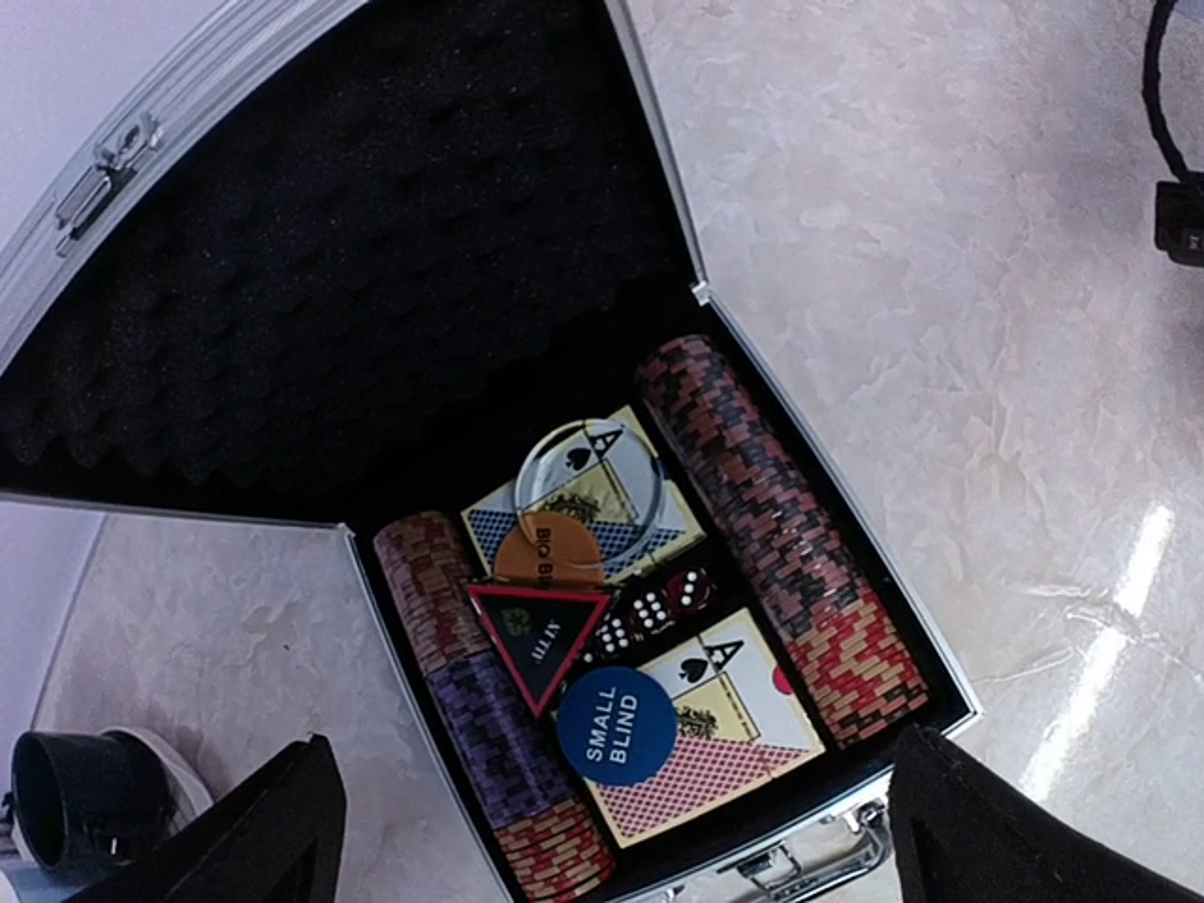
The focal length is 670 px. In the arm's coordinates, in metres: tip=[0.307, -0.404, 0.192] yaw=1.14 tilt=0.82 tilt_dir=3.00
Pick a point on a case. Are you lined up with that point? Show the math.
Case: at (373, 243)
Spot straight below the gripper: (732, 709)
Gap right in the picture ≈ -0.070 m
Gap up in the picture ≈ 0.126 m
Picture right, in the arm's axes = (cos(yaw), sin(yaw)) = (cos(1.14), sin(1.14)) = (0.418, 0.909)
Picture up, in the arm's axes = (-sin(yaw), cos(yaw)) = (-0.909, 0.418)
Move = gap right * picture right + gap up * picture up = -0.070 * (0.418, 0.909) + 0.126 * (-0.909, 0.418) = (-0.144, -0.011) m
Goal = tip + move = (0.307, -0.404) + (-0.144, -0.011) = (0.163, -0.415) m
Distance to move = sqrt((-0.144)^2 + (-0.011)^2) = 0.144 m
Lined up (within 0.02 m)? 0.144 >= 0.02, so no
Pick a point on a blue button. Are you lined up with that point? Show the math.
Blue button: at (616, 723)
Spot straight below the gripper: (732, 709)
Gap right in the picture ≈ -0.045 m
Gap up in the picture ≈ -0.004 m
Picture right, in the arm's axes = (cos(yaw), sin(yaw)) = (cos(1.14), sin(1.14)) = (0.418, 0.909)
Picture up, in the arm's axes = (-sin(yaw), cos(yaw)) = (-0.909, 0.418)
Move = gap right * picture right + gap up * picture up = -0.045 * (0.418, 0.909) + (-0.004) * (-0.909, 0.418) = (-0.015, -0.043) m
Goal = tip + move = (0.307, -0.404) + (-0.015, -0.043) = (0.292, -0.447) m
Distance to move = sqrt((-0.015)^2 + (-0.043)^2) = 0.046 m
Lined up (within 0.02 m)? 0.046 >= 0.02, so no
